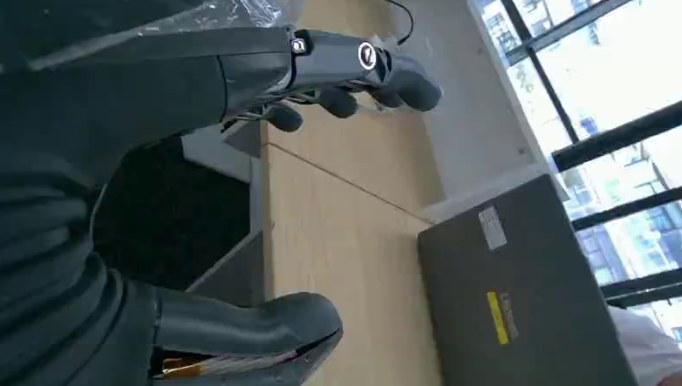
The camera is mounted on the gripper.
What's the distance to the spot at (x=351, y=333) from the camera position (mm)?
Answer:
435 mm
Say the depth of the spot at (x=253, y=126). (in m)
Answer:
0.549 m
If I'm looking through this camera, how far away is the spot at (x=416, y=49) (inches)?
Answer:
40.7 in
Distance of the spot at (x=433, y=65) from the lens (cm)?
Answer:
99.2 cm
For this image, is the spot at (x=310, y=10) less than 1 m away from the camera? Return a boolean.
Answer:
true
